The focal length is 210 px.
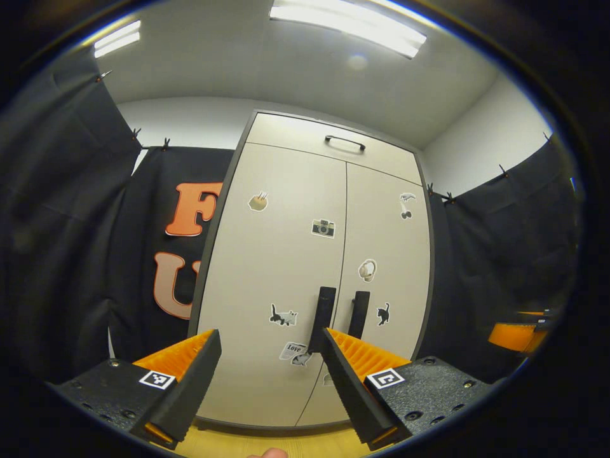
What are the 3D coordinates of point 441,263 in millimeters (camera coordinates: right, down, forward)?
(737, 194, 895)

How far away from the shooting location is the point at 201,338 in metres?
0.11

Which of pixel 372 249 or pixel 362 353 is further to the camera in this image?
pixel 372 249

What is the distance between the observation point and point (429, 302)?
1.332 feet

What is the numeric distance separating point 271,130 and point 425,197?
48.9cm

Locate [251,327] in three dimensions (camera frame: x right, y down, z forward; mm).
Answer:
(-92, 207, 327)

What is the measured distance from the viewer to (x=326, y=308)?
1.097 feet

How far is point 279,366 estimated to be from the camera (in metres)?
0.32

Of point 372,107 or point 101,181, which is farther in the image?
point 372,107

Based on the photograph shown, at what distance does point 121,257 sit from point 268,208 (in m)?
0.79

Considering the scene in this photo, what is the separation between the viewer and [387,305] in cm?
39.7

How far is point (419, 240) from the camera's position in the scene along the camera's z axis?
0.46 metres

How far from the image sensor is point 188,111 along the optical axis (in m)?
1.44

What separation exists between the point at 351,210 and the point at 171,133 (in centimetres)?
181.9

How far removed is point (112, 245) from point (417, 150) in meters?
2.91

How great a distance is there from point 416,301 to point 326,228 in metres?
0.30

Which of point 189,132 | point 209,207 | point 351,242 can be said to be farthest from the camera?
point 189,132

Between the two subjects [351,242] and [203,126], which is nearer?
[351,242]

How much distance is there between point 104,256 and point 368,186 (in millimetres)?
1035

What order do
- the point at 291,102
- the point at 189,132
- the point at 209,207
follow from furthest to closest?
the point at 291,102 → the point at 189,132 → the point at 209,207

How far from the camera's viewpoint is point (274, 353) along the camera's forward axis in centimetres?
32.3

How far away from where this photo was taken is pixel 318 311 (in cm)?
33.1

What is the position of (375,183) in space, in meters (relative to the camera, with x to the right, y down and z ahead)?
(0.186, -0.132, 0.494)
